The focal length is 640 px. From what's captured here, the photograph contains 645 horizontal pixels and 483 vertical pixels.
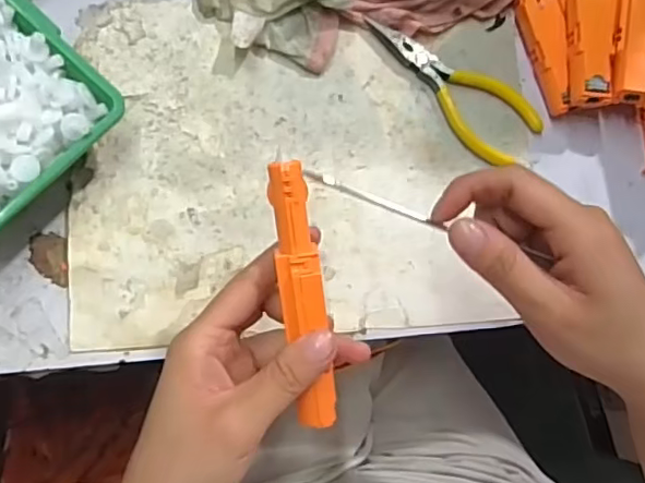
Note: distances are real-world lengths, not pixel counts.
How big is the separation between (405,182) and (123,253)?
16.9 centimetres

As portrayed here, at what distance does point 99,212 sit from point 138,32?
11.3 centimetres

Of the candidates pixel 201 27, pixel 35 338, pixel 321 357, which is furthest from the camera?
pixel 201 27

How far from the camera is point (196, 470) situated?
257 mm

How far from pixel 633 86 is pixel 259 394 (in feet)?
0.940

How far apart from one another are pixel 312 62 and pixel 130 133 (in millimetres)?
116

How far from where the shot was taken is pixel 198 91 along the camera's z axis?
0.381 m

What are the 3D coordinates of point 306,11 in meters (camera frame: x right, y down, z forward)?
(-0.010, -0.139, 0.383)

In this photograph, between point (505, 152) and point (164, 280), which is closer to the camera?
point (164, 280)

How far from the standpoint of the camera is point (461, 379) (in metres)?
0.529

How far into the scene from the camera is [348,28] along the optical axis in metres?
0.401

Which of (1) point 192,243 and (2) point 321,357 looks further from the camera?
(1) point 192,243

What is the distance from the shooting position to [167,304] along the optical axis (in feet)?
1.168

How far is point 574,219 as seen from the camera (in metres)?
0.257

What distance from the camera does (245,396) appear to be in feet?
0.866

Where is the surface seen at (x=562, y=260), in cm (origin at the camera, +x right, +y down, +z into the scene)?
(10.0, 0.8, 26.5)

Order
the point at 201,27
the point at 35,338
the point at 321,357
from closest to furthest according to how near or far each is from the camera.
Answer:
the point at 321,357 < the point at 35,338 < the point at 201,27

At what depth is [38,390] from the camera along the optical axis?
0.897 m

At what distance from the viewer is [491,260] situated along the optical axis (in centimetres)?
26.7

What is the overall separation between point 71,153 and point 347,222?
0.510 ft

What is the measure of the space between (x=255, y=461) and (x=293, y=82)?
25.1 centimetres

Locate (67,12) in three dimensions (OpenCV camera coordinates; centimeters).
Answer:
(-15.2, -13.6, 38.0)

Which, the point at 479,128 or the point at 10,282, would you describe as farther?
the point at 479,128
